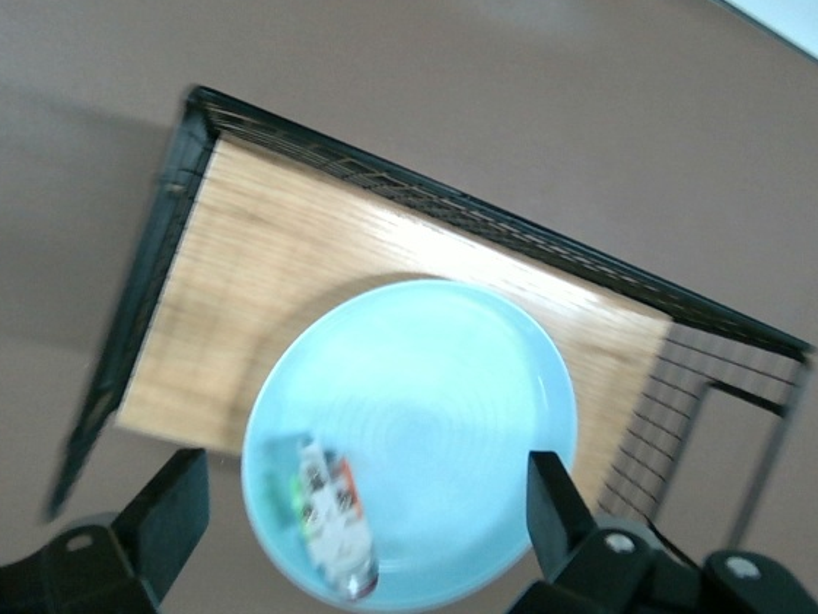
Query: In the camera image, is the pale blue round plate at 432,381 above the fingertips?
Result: yes
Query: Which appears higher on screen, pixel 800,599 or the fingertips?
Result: the fingertips
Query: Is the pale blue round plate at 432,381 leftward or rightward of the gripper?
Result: right
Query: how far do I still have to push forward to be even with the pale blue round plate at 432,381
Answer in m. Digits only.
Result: 0.149
